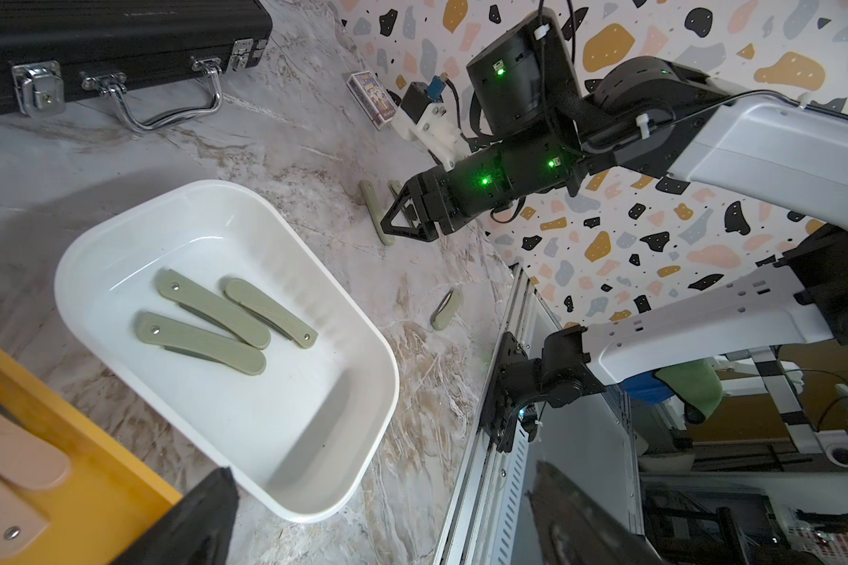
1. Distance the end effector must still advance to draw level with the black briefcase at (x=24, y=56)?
Looks like 7.6 in.
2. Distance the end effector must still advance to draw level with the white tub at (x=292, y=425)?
Looks like 5.9 in.
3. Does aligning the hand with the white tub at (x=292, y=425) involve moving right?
No.
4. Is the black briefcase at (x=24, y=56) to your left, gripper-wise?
Yes.
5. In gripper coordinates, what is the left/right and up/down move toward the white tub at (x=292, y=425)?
Move the gripper 3.3 in left and 5.5 in down.
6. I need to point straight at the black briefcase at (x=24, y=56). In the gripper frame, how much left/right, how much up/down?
Go 9.3 in left and 4.9 in up.
